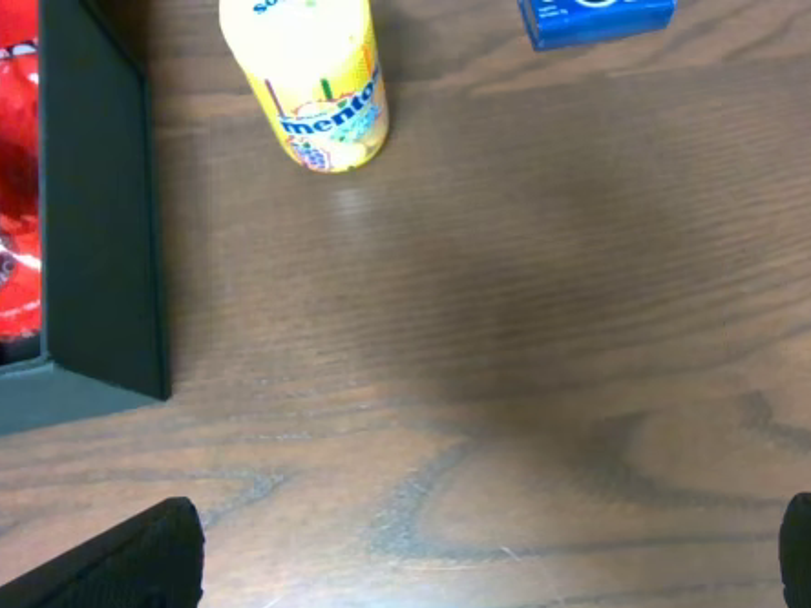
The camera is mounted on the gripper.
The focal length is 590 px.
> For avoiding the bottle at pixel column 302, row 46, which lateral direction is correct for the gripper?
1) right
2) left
1) right
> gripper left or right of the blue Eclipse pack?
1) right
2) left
2) left
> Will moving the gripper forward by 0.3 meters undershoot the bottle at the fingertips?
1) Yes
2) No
2) No
